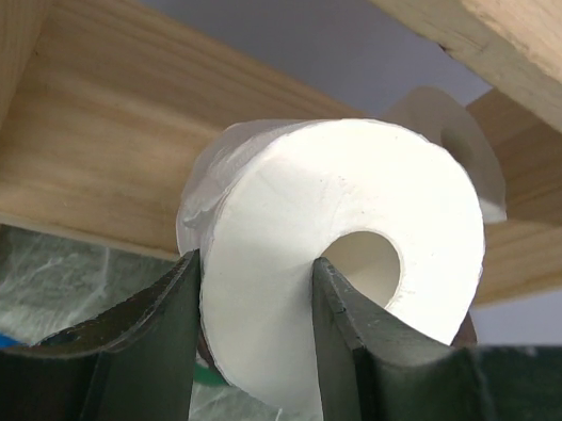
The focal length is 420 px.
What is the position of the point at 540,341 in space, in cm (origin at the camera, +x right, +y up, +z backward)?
(43.4, -22.0, -69.3)

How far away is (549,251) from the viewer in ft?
1.06

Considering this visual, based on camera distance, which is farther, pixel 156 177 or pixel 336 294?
pixel 156 177

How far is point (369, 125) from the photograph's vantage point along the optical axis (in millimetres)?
139

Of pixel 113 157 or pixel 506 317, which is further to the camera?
pixel 506 317

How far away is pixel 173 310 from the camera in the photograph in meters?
0.10

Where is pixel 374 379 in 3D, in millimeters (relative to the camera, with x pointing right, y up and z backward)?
(14, -26, -63)

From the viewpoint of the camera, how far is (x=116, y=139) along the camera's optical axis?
0.28 meters

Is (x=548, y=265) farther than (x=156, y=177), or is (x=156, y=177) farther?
(x=548, y=265)

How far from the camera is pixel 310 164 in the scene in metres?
0.14

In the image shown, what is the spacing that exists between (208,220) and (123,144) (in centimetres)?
16.9

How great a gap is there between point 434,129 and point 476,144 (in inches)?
2.01

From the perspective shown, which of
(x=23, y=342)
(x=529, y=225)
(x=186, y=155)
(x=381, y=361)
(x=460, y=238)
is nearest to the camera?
(x=381, y=361)

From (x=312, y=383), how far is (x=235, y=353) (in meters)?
0.03

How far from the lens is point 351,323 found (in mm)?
87

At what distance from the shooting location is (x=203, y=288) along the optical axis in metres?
0.13

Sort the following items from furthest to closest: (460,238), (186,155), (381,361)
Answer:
(186,155) → (460,238) → (381,361)

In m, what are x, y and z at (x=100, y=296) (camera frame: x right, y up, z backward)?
(-0.189, -0.091, -0.433)

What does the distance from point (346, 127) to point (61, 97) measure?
211 millimetres

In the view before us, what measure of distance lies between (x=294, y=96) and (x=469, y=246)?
0.879ft

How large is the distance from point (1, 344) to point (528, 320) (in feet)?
2.52

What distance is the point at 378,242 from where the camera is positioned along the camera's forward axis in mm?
154

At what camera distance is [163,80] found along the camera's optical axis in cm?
31.5
